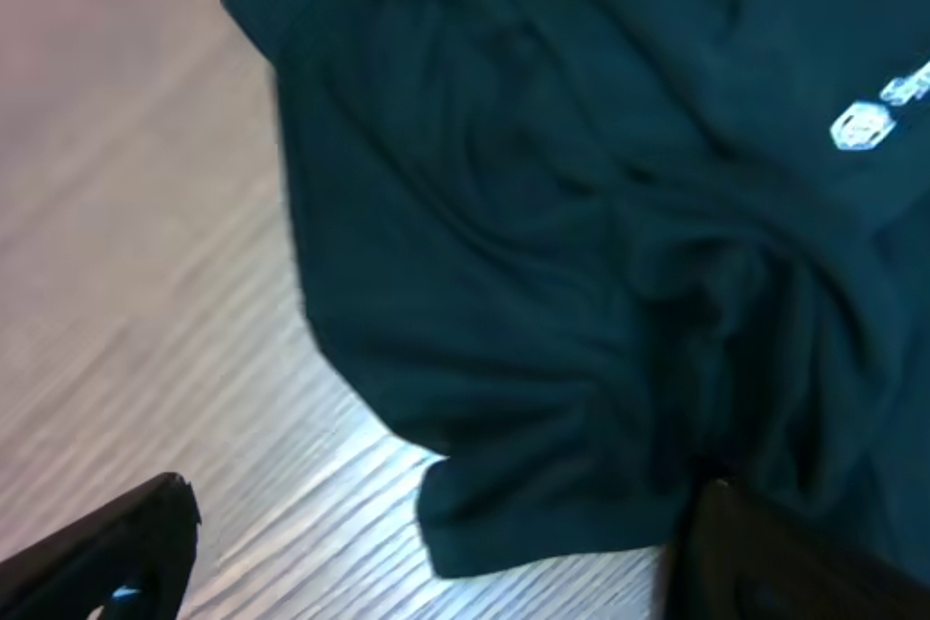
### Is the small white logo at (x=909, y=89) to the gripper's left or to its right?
right

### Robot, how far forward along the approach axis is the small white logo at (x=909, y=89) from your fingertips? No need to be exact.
around 0.16 meters

